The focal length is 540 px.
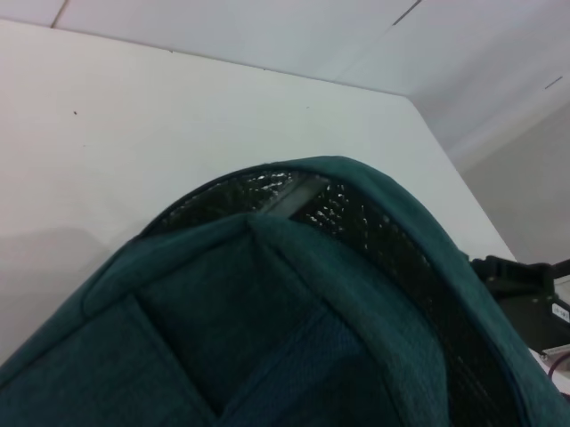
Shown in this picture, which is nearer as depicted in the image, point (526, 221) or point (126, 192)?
point (126, 192)

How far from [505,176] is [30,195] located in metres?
1.415

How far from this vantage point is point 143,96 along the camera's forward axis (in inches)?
16.92

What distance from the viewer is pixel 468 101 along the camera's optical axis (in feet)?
3.324

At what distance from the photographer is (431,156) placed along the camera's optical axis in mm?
825

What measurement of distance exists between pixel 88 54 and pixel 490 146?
48.69 inches

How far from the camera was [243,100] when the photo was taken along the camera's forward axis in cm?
53.0

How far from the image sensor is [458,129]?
1.146 meters

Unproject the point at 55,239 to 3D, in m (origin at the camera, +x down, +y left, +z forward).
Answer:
(0.013, 0.125, 0.308)

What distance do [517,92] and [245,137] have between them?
2.645 feet

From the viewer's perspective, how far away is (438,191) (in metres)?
0.764

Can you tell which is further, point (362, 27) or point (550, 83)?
point (550, 83)

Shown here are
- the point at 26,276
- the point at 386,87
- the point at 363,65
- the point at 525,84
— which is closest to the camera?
the point at 26,276

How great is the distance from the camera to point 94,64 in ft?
1.344

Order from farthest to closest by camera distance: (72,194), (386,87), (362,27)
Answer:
(386,87) > (362,27) > (72,194)

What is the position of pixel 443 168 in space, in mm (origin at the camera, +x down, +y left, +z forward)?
(-72, -250, 830)

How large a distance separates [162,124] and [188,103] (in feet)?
0.154

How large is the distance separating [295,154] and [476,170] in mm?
1138

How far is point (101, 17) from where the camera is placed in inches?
16.21

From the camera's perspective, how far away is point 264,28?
1.693 ft

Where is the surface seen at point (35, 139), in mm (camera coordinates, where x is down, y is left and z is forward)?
(-47, 150, 336)

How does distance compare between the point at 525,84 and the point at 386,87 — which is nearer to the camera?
the point at 386,87

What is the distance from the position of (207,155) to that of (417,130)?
489 millimetres
